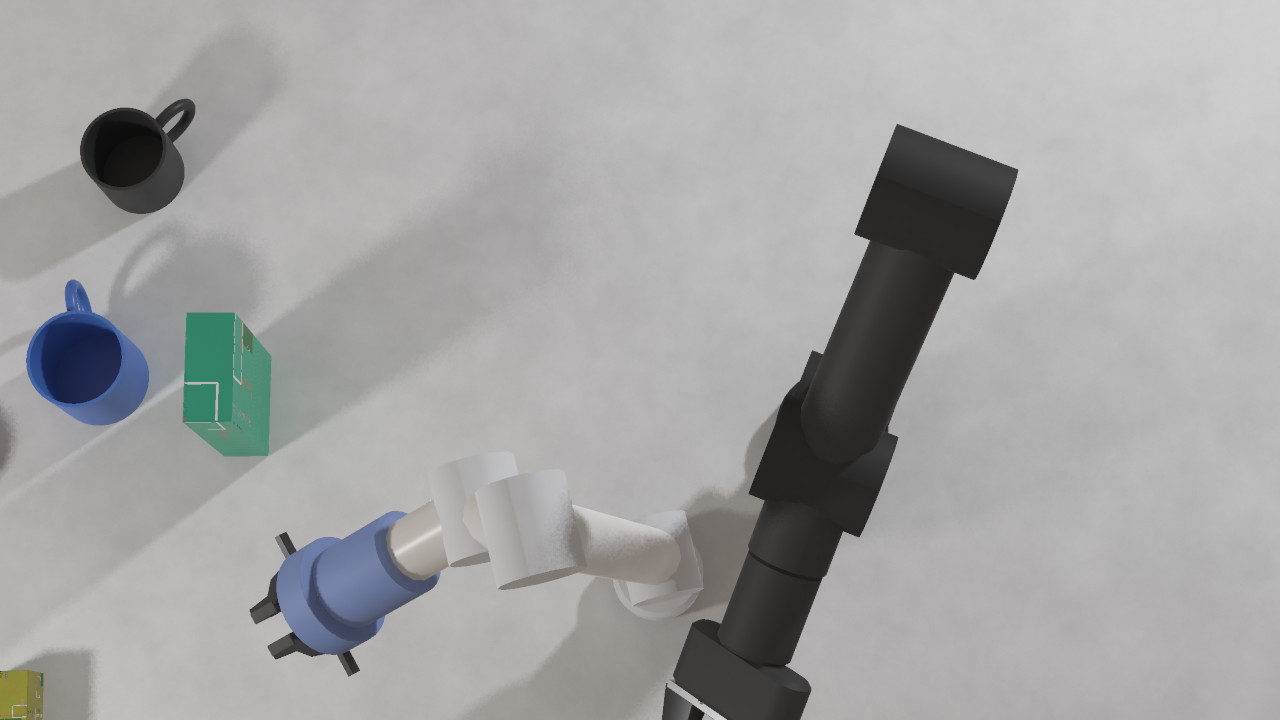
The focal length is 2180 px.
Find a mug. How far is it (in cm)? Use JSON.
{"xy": [86, 364], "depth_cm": 191.4}
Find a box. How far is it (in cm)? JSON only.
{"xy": [226, 384], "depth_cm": 173.5}
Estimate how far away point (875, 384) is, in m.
1.389
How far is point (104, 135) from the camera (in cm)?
191.6
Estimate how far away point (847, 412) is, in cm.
140.3
